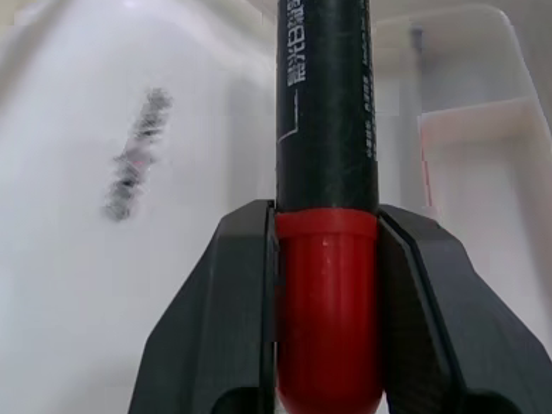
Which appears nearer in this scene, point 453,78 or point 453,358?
point 453,358

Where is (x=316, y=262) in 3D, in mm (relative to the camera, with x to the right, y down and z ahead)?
(6, 8, 85)

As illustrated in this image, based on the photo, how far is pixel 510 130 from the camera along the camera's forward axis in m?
0.186

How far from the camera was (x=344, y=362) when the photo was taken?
0.080 m

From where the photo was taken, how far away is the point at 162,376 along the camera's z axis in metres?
0.062

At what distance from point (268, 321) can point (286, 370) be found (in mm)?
20

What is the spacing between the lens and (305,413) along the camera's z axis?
0.264ft

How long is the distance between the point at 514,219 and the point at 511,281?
0.022 metres

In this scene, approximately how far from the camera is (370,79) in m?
0.104

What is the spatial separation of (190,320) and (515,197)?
0.134 meters

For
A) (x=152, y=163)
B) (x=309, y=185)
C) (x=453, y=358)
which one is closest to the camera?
(x=453, y=358)

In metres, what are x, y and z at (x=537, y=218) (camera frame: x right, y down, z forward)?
(0.076, 0.003, 0.163)

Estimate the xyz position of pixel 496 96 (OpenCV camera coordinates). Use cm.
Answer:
(7.8, -3.9, 19.6)

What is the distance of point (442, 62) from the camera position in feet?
0.708

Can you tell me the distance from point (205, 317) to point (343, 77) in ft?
0.173

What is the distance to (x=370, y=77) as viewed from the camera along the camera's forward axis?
0.104m

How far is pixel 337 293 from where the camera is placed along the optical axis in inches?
3.26

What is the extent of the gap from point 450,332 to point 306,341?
2.4 cm

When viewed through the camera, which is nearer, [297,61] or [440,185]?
[297,61]

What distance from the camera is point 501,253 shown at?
0.524 feet

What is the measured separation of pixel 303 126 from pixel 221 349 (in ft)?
0.151

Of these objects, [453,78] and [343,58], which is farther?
[453,78]

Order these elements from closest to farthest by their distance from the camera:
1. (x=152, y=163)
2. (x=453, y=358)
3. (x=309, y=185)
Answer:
(x=453, y=358) < (x=309, y=185) < (x=152, y=163)
